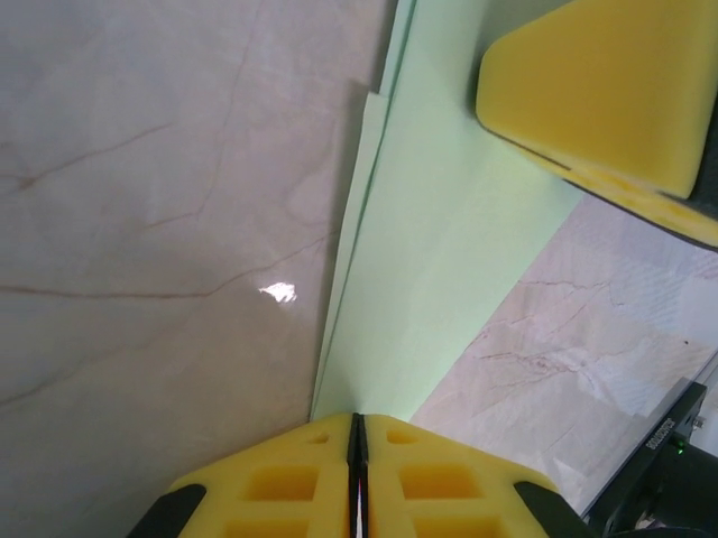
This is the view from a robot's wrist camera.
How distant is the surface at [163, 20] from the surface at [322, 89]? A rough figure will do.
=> about 1 in
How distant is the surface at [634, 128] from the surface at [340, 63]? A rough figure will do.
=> about 2 in
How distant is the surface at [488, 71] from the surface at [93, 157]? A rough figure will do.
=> about 3 in
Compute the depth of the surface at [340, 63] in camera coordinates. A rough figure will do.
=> about 3 in
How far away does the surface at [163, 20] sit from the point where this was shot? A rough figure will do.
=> about 2 in
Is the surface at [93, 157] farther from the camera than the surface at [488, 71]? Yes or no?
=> no
